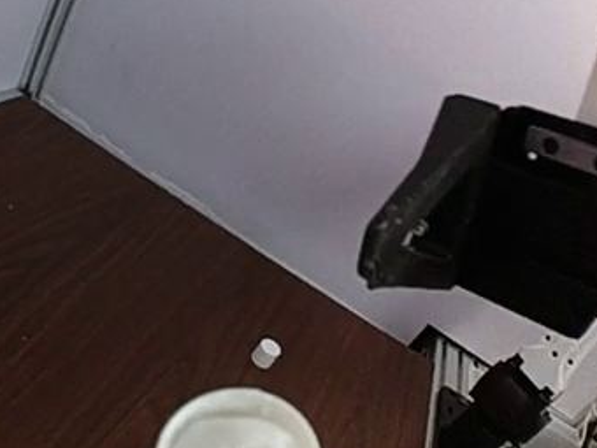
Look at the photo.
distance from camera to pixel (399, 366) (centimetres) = 74.5
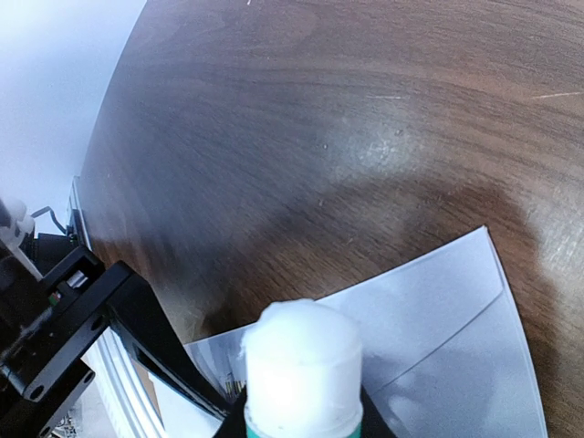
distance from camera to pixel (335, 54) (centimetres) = 11.6
